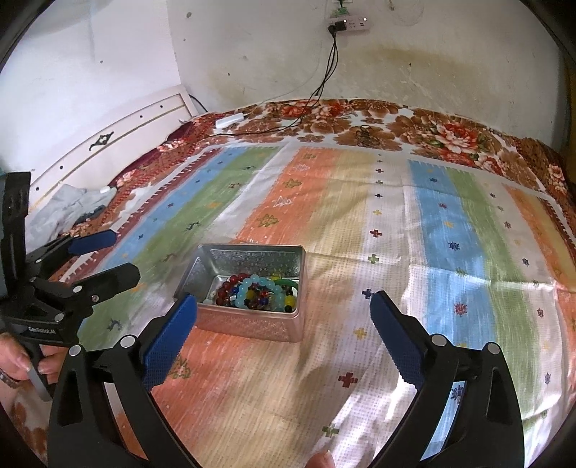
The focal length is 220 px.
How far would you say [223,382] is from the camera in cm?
20.1

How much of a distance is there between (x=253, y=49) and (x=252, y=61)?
6.9 centimetres

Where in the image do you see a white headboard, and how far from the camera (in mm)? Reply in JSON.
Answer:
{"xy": [119, 133], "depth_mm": 742}

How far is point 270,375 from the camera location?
20.6 centimetres

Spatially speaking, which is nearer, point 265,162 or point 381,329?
point 381,329

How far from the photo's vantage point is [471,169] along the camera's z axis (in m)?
0.480

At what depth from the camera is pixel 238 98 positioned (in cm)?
100.1

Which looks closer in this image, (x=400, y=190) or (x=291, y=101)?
(x=400, y=190)

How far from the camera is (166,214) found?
468 millimetres

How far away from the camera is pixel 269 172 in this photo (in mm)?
545

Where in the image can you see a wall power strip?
(351, 25)

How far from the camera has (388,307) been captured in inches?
3.61

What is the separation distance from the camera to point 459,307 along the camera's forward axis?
0.723 ft

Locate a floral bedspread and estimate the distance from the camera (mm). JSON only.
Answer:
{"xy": [449, 136], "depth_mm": 583}

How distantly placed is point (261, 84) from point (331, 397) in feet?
3.868

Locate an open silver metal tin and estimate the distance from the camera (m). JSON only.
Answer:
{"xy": [251, 325], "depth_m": 0.216}

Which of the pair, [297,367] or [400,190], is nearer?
[297,367]

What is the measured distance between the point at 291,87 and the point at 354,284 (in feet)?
3.168

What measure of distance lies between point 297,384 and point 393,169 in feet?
1.670

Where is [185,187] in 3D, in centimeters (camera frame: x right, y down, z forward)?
(-28.2, -13.4, 55.7)

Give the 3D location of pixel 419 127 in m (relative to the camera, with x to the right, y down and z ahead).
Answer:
(0.492, -0.405, 0.643)
